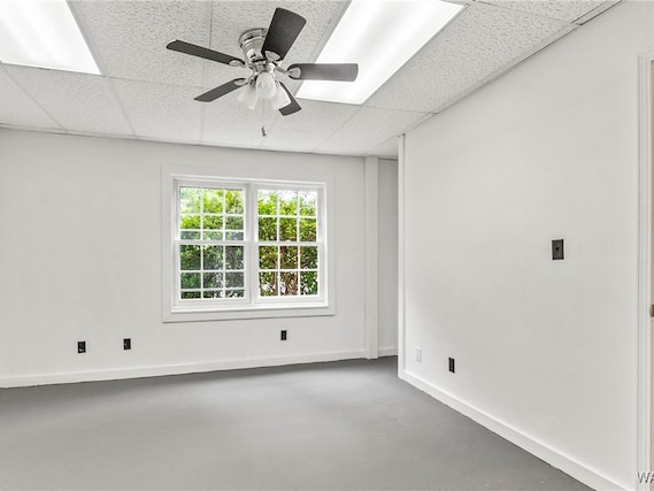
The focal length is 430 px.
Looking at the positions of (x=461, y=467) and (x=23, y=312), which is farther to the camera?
(x=23, y=312)

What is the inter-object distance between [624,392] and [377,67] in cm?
221

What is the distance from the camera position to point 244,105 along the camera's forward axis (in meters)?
3.27

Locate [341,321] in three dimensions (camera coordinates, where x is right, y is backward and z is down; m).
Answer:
(0.17, -4.88, 0.86)

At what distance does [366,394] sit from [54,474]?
2239 millimetres

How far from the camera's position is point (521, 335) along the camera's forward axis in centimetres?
266

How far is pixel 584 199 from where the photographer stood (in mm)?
2235

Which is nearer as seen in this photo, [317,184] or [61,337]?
[61,337]

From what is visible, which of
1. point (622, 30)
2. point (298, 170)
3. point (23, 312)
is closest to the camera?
point (622, 30)

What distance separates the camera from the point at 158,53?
241 centimetres

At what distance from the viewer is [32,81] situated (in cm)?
279

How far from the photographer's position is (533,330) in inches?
101

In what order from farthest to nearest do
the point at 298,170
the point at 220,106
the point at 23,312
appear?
the point at 298,170 → the point at 23,312 → the point at 220,106

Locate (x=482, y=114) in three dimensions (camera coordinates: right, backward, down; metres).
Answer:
(1.09, -3.01, -0.92)

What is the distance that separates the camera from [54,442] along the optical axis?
2.70 m

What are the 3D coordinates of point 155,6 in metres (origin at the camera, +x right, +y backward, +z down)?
(-0.80, -1.99, -1.12)

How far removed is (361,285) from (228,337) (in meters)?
1.60

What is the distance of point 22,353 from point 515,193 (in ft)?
14.2

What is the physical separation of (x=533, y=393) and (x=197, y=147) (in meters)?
3.69

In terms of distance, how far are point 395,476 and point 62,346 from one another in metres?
3.30

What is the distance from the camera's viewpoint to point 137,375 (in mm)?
4130

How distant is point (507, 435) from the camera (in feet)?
9.03

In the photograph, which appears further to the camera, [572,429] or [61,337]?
[61,337]
